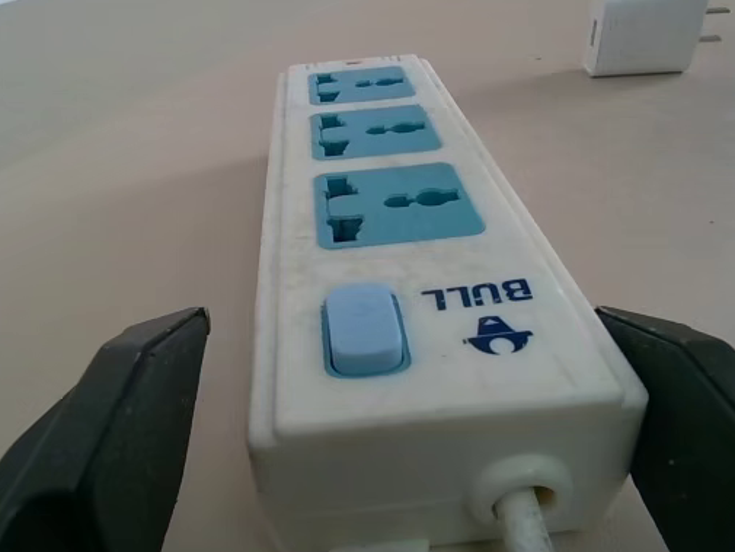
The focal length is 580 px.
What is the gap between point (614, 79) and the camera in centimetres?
28.2

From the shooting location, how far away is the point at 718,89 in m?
0.266

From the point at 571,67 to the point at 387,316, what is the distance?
262 mm

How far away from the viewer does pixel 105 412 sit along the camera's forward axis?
6.4 centimetres

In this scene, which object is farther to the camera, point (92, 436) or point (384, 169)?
point (384, 169)

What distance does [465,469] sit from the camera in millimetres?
80

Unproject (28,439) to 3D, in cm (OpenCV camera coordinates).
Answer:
(-3.8, 1.8, 6.1)

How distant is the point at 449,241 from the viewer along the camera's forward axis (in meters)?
0.107

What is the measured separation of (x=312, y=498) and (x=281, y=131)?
105 mm

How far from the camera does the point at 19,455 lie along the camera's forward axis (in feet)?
0.196

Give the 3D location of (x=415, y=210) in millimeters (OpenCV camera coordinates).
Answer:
(10, -13, 118)

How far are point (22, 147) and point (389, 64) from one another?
6.77 inches

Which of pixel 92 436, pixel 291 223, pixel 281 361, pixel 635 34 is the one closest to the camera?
pixel 92 436

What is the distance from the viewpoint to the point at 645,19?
26.3 centimetres

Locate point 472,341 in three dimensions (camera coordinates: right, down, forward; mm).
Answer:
(15, 10, 85)

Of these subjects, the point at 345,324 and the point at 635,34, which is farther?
the point at 635,34

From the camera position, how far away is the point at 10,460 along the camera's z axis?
0.059 metres

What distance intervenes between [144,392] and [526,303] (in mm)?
58

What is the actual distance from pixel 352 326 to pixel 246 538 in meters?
0.045

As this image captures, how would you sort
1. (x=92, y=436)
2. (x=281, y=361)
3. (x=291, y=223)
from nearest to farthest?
(x=92, y=436) → (x=281, y=361) → (x=291, y=223)

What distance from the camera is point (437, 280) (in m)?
0.098

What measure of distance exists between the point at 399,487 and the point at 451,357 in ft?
0.066

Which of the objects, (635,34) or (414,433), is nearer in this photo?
(414,433)
